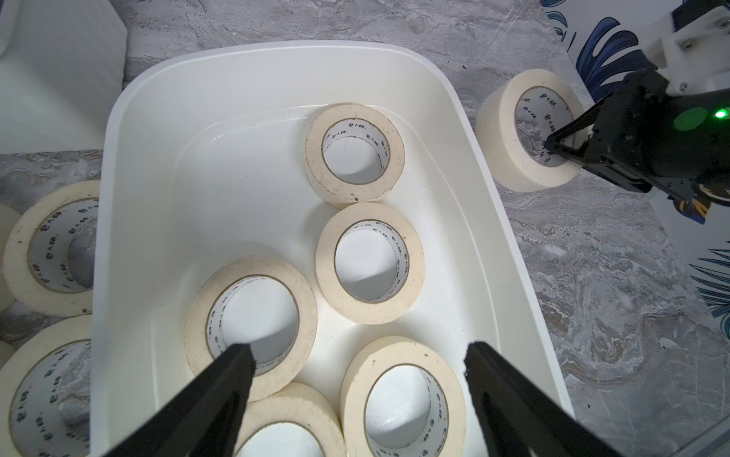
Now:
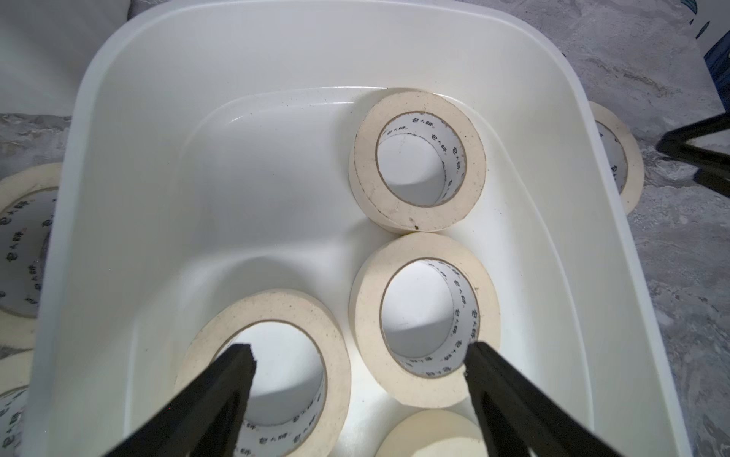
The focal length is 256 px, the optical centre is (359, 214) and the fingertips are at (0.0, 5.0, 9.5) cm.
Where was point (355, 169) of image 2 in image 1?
[307, 163]
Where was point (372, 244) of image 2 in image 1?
[328, 219]
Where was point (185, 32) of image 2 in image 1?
[175, 83]
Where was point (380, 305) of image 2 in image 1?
[333, 256]
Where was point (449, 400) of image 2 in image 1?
[391, 316]
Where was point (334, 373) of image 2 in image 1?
[304, 307]
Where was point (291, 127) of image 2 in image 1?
[258, 140]
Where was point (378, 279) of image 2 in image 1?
[331, 238]
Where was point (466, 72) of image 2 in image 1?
[382, 87]
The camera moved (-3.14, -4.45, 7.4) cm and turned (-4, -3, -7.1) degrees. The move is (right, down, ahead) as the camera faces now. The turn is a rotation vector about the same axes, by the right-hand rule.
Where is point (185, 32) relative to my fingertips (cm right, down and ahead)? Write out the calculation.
In image 1: (175, 83)
Lens distortion: small
With the camera's turn undone = (175, 83) rotated by (4, 3, 7.1) degrees = (206, 43)
Parallax in x = 206 − 185 = 21 px
Pixels from centre = 206 − 359 = -153 px
Depth = (focal length × move right − pixels from centre × move ahead) ÷ parallax = (256 × (-3.14) − (-153) × 7.4) ÷ 21 = (-803.84 − (-1132.2)) ÷ 21 = 328.36 ÷ 21 = 15.6 cm
Right of the camera ≈ -10.7 cm
Down from the camera ≈ -10.4 cm
From the fingertips = (right, down, depth) − fingertips = (-10.7, -10.4, 15.6) − (0.0, 5.0, 9.5) = (-10.7, -15.4, 6.1) cm
Is that point where the fingertips would close? no
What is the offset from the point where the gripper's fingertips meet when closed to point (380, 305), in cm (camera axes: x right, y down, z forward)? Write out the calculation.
In image 1: (333, 256)
Lens distortion: small
With the camera's turn undone = (333, 256) rotated by (4, 3, 7.1) degrees = (343, 235)
Parallax in y = 235 − 305 = -70 px
Pixels from centre = 235 − 214 = 21 px
Depth = (focal length × move down − pixels from centre × move ahead) ÷ parallax = (256 × (-4.45) − 21 × 7.4) ÷ (-70) = (-1139.2 − 155.4) ÷ (-70) = -1294.6 ÷ (-70) = 18.5 cm
Right of the camera ≈ 1.5 cm
Down from the camera ≈ 6.2 cm
From the fingertips = (right, down, depth) − fingertips = (1.5, 6.2, 18.5) − (0.0, 5.0, 9.5) = (1.5, 1.2, 9.0) cm
Is that point where the fingertips would close? no
